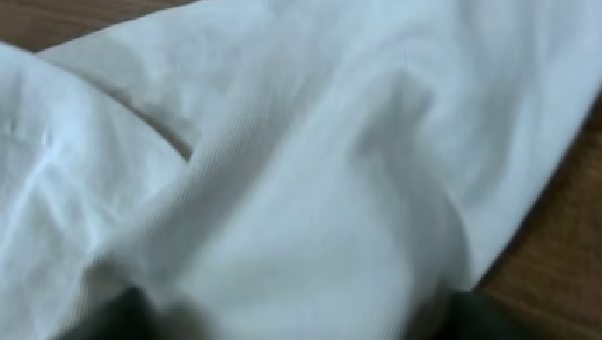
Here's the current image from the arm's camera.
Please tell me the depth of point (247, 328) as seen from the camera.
Somewhere near 4.0 in.
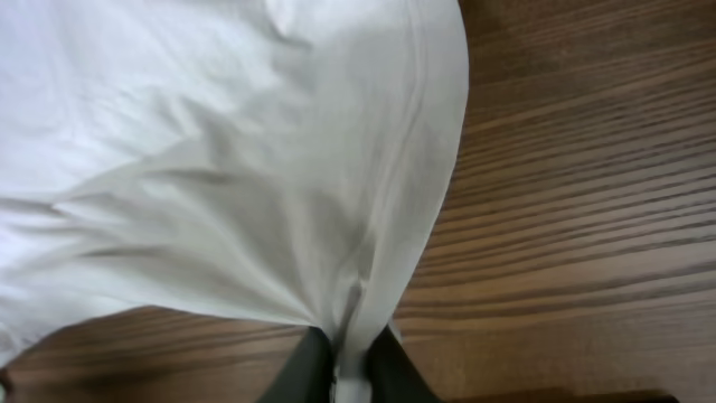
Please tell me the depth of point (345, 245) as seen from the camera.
Somewhere near 10.3 in.
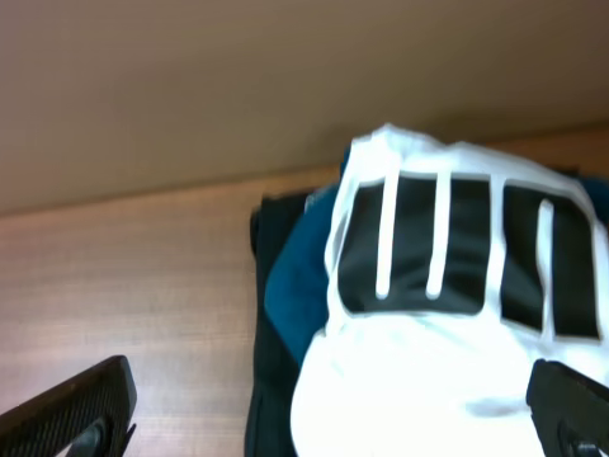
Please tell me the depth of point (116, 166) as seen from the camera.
Somewhere near 16.5 in.
